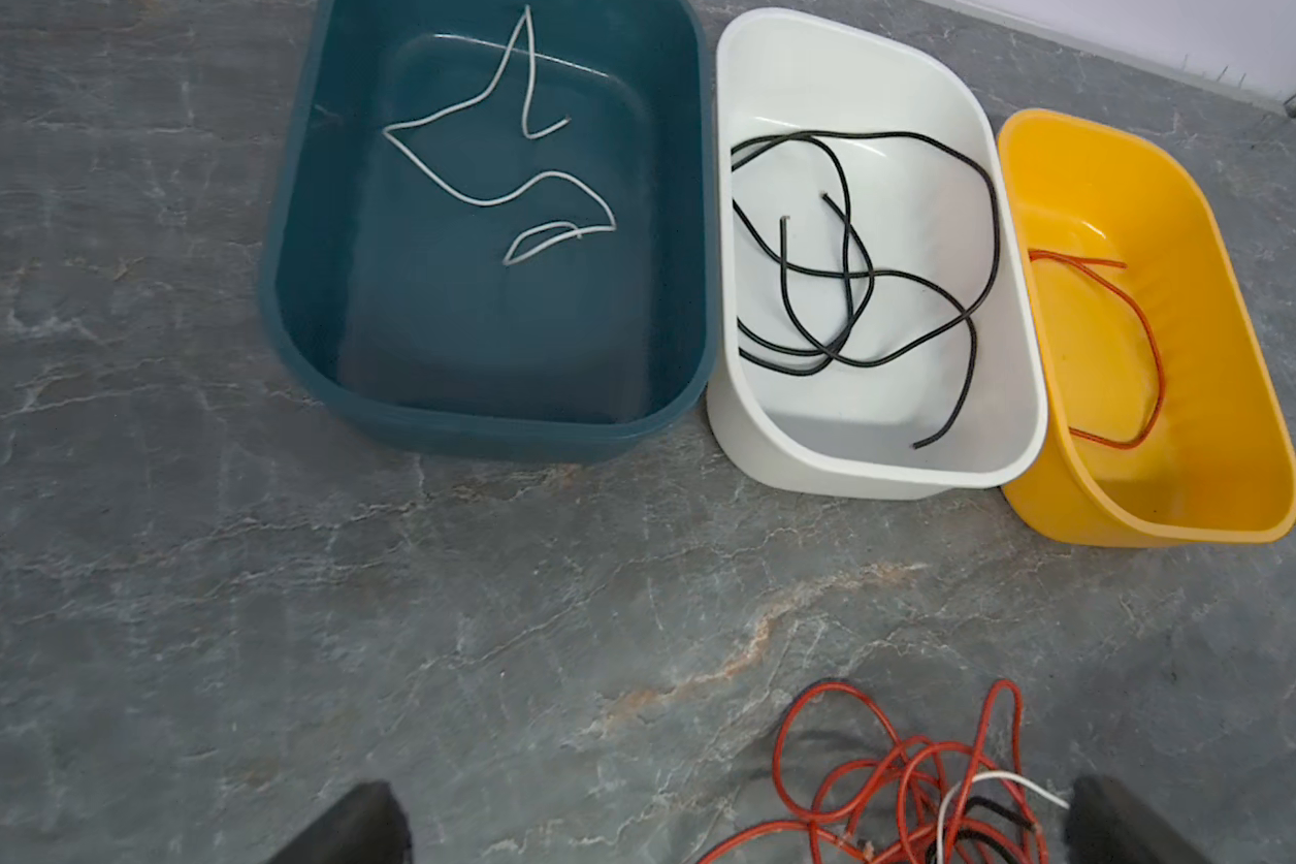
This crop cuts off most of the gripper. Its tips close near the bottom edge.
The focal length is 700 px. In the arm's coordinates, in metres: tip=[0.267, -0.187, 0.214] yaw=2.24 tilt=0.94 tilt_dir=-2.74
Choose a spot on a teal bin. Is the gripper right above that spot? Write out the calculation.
Teal bin: at (468, 432)
Where the gripper would land: (535, 792)
Error right in the picture ≈ -0.041 m
Error up in the picture ≈ 0.106 m
Picture right, in the arm's axes = (cos(yaw), sin(yaw)) = (cos(2.24), sin(2.24)) = (-0.620, 0.784)
Picture up, in the arm's axes = (-sin(yaw), cos(yaw)) = (-0.784, -0.620)
Move = error right * picture right + error up * picture up = -0.041 * (-0.620, 0.784) + 0.106 * (-0.784, -0.620) = (-0.058, -0.098) m
New position = tip + move = (0.267, -0.187) + (-0.058, -0.098) = (0.209, -0.285) m
Distance to move = sqrt((-0.058)^2 + (-0.098)^2) = 0.114 m
Lined up (within 0.02 m)? 0.114 >= 0.02, so no
